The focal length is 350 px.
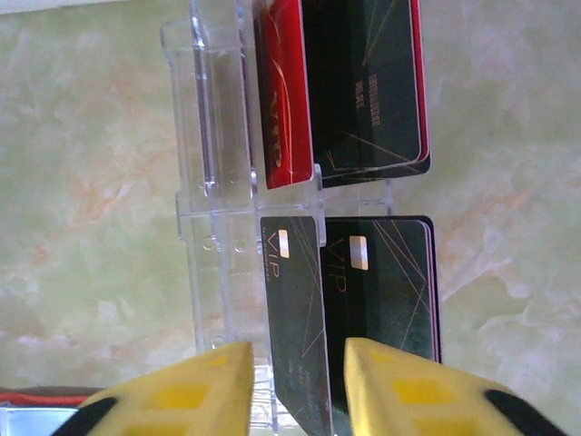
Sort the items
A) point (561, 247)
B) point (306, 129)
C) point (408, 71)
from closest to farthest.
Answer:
1. point (408, 71)
2. point (306, 129)
3. point (561, 247)

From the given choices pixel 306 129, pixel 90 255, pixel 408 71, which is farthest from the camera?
pixel 90 255

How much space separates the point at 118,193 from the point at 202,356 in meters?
0.169

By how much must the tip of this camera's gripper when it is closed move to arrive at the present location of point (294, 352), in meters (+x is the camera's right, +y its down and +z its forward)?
(-0.001, 0.017, 0.047)

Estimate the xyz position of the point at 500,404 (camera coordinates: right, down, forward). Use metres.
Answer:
(0.035, 0.032, 0.059)

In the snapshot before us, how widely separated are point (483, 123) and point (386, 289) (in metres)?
0.142

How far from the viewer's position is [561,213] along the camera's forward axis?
198 mm

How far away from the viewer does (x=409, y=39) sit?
0.093 meters

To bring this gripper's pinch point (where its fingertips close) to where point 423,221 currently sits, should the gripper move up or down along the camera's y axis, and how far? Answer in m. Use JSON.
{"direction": "up", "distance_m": 0.036}

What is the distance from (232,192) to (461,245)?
0.137 meters

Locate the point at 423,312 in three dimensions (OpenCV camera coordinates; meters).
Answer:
(0.036, 0.026, 0.098)

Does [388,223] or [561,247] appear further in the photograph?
[561,247]

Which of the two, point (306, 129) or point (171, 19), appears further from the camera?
point (171, 19)

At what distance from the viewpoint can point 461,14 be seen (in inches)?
7.77

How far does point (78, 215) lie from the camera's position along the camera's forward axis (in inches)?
8.70

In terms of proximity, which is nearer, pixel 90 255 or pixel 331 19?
pixel 331 19

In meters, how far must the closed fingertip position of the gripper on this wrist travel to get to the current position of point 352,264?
0.040

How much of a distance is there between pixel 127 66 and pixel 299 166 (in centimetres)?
15.6

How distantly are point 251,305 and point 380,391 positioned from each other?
15.7cm

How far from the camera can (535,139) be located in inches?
7.77

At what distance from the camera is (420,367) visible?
73 mm

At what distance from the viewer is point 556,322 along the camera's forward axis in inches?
7.92

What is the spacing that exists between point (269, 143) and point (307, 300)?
2.65 inches

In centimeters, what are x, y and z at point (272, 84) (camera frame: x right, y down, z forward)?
(-0.8, -5.4, 14.1)

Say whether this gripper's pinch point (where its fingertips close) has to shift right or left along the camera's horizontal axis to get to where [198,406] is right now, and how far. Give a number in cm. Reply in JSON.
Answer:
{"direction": "left", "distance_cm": 1.9}

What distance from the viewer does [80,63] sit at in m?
0.216

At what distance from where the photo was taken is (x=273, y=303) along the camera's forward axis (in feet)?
0.506
